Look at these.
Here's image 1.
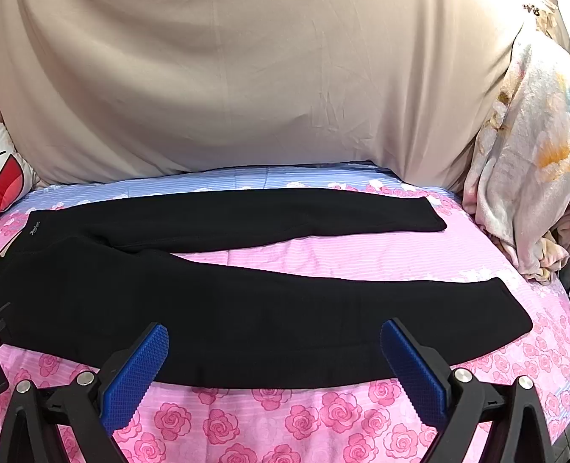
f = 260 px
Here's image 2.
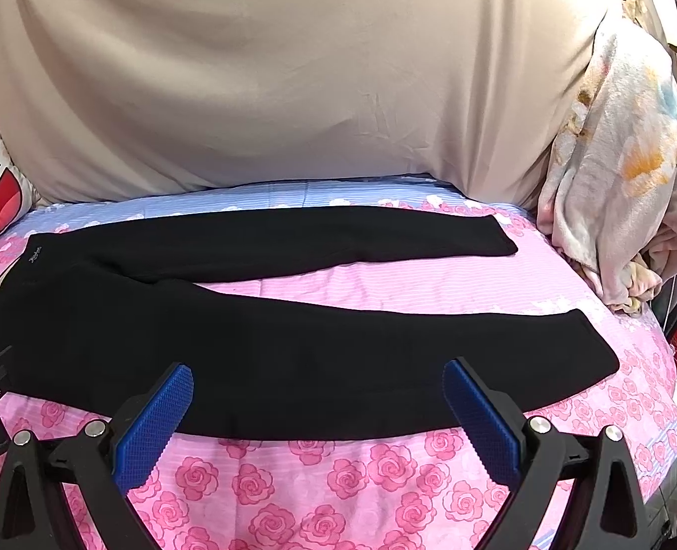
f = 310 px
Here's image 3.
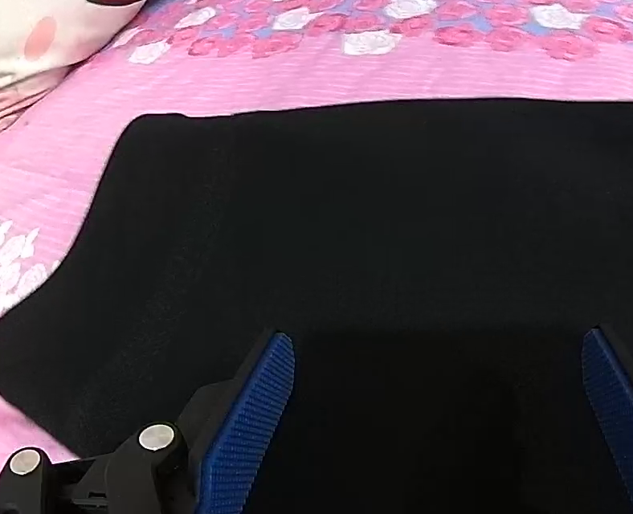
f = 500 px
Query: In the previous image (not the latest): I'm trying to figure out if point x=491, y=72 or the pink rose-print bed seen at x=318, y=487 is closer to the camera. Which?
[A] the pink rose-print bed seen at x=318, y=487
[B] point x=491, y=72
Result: [A] the pink rose-print bed seen at x=318, y=487
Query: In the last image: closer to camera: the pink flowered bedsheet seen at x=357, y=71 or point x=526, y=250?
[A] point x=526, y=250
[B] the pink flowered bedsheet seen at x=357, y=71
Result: [A] point x=526, y=250
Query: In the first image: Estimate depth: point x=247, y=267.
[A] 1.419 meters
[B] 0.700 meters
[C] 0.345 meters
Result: [C] 0.345 meters
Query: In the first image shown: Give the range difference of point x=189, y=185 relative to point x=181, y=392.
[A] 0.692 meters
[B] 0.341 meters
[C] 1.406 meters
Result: [B] 0.341 meters
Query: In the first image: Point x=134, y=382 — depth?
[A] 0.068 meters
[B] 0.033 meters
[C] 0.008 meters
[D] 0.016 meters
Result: [A] 0.068 meters
